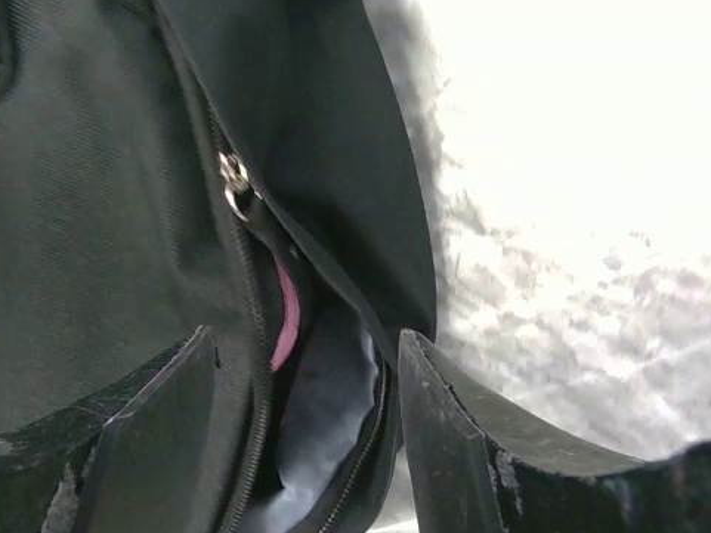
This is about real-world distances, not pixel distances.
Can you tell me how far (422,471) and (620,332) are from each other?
137 millimetres

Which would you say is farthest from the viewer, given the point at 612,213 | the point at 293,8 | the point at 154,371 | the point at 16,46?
the point at 612,213

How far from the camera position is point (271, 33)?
0.560 ft

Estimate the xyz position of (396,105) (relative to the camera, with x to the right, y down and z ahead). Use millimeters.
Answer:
(15, -59, 213)

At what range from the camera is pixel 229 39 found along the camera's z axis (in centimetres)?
15.6

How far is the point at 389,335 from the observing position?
20.5cm

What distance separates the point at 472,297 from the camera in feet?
0.769

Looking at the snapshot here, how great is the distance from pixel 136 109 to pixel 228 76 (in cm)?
2.6

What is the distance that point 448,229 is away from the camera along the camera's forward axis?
23.5 centimetres

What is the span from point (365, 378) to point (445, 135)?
10.0 centimetres

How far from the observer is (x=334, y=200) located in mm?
191

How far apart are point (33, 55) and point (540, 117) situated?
0.168 meters

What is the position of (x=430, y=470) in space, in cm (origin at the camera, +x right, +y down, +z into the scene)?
(1.3, 3.5, 9.9)

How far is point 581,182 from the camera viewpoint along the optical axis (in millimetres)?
214

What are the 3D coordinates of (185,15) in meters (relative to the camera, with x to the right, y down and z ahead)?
(-0.044, -0.065, 0.148)

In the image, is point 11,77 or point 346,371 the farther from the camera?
point 346,371

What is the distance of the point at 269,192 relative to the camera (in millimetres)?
174

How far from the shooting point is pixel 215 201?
0.528 ft

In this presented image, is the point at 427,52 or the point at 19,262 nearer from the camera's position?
the point at 19,262

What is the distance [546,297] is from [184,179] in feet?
0.462

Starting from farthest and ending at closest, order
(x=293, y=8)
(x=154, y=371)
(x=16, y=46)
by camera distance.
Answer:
1. (x=293, y=8)
2. (x=16, y=46)
3. (x=154, y=371)

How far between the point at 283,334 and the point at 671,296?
0.136 meters

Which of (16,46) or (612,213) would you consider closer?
(16,46)
